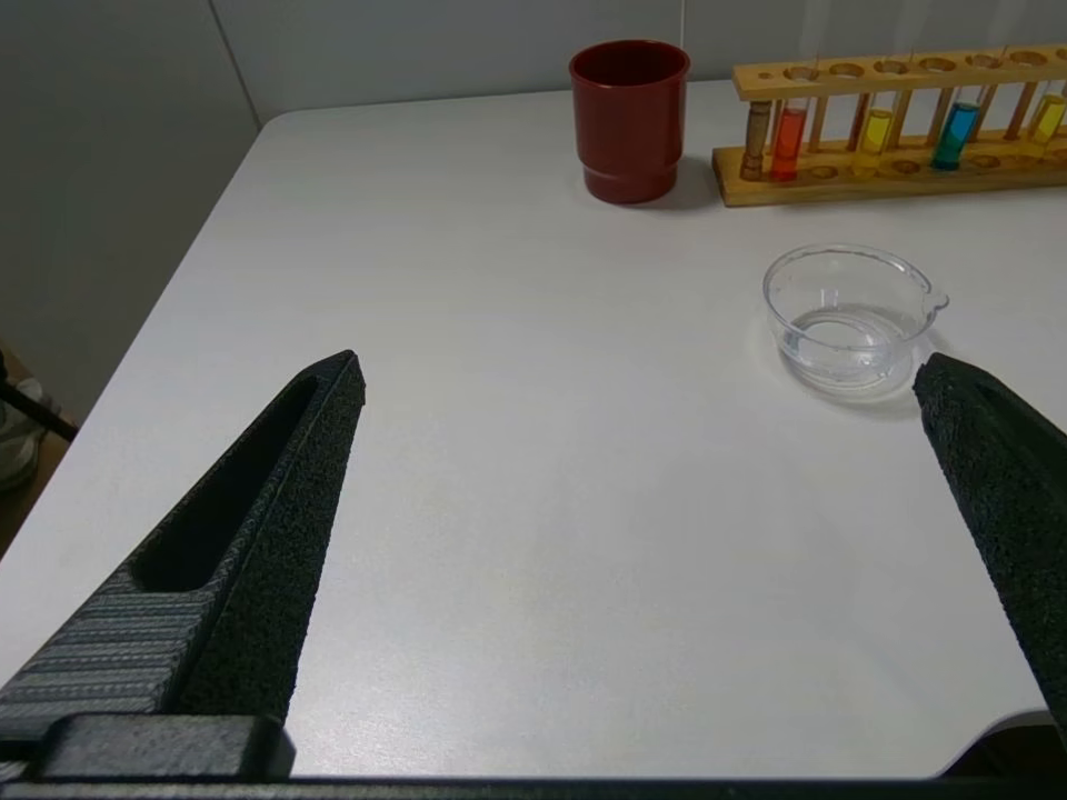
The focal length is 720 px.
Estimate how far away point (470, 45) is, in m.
0.649
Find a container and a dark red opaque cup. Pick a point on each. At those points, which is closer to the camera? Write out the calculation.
Container: at (853, 301), depth ≈ 43.5 cm
Dark red opaque cup: at (626, 157), depth ≈ 49.7 cm
Comparison: 43.5 < 49.7
Closer: container
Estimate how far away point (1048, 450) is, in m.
0.095
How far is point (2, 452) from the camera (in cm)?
130.9
